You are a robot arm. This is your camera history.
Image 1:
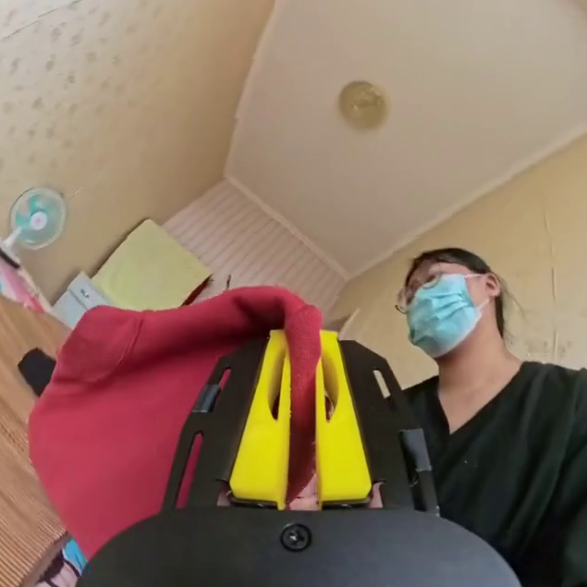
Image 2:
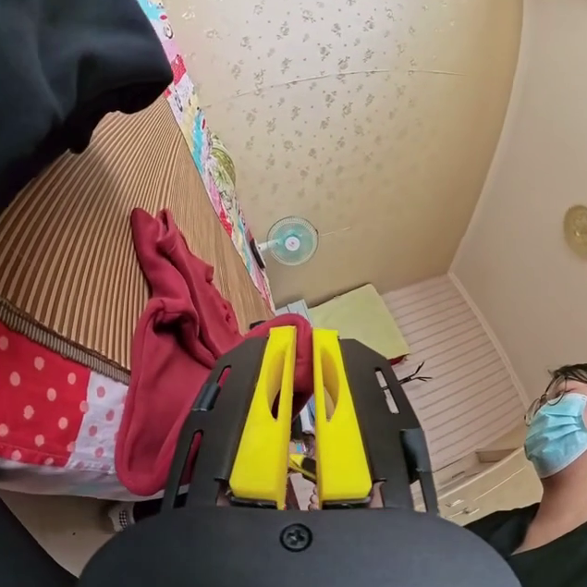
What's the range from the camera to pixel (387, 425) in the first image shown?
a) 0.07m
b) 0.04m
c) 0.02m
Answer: a
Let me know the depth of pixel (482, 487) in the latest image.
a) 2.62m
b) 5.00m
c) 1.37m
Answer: c
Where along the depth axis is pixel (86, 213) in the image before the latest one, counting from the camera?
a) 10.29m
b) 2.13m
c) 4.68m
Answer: b
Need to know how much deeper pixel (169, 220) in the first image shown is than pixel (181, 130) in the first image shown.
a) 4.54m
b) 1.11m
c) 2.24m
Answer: b
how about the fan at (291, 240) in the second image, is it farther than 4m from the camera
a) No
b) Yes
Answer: a
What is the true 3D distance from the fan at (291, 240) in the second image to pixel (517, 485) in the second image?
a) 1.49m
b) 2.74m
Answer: b
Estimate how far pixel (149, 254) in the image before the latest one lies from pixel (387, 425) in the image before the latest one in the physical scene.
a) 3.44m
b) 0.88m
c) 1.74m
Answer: a
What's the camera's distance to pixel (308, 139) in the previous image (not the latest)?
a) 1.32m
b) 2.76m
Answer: b
